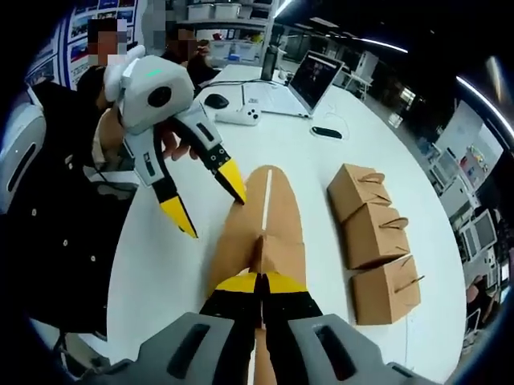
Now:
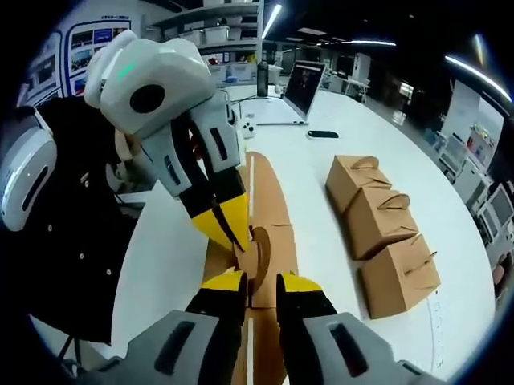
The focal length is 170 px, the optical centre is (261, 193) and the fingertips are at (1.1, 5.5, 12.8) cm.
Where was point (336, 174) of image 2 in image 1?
[341, 182]
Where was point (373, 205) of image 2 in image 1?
[375, 223]
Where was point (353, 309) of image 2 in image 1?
[342, 314]
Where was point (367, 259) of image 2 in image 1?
[360, 270]
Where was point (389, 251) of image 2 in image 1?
[384, 270]
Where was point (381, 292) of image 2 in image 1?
[370, 303]
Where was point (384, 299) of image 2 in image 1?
[372, 310]
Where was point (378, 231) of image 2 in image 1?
[377, 249]
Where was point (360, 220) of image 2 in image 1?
[359, 234]
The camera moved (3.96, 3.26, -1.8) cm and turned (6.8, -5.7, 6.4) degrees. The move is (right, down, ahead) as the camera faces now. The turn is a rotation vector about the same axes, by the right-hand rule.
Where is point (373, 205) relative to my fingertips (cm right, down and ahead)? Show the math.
In image 1: (375, 223)
Lens distortion: too large to triangulate
Estimated depth ≈ 21.5 cm
Right of the camera ≈ 17.0 cm
Down from the camera ≈ 1.9 cm
From the fingertips = (right, down, depth) - fingertips = (17.0, 1.9, 21.5) - (1.1, 5.5, 12.8) = (15.9, -3.6, 8.7) cm
Would closing now pinch that exact spot? no
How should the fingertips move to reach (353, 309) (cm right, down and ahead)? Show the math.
In image 1: (342, 314)
Lens distortion: too large to triangulate
Estimated depth ≈ 18.0 cm
Right of the camera ≈ 13.8 cm
Down from the camera ≈ 17.3 cm
From the fingertips = (right, down, depth) - fingertips = (13.8, 17.3, 18.0) - (1.1, 5.5, 12.8) = (12.7, 11.8, 5.2) cm
Would closing now pinch that exact spot? no
